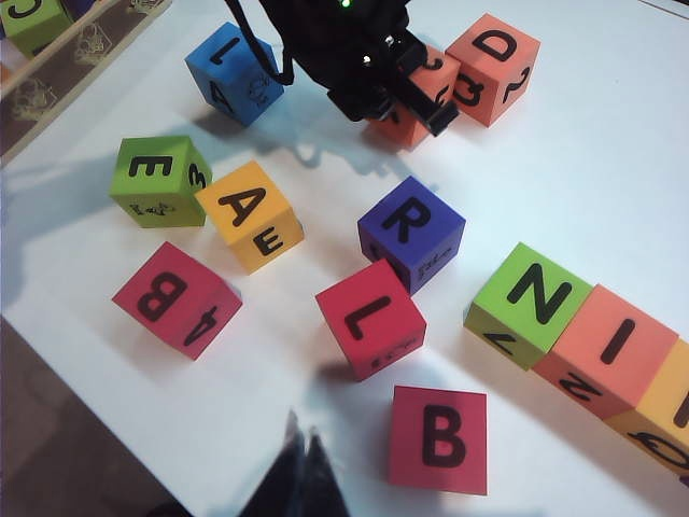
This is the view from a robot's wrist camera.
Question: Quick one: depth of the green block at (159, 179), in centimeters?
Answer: around 34.9 cm

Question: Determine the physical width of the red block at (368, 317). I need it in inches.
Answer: around 2.0 in

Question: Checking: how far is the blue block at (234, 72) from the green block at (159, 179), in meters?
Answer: around 0.106 m

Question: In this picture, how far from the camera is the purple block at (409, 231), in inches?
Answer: around 12.4 in

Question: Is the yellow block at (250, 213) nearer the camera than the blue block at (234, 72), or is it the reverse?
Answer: the yellow block

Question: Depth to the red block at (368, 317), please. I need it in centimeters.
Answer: around 29.4 cm

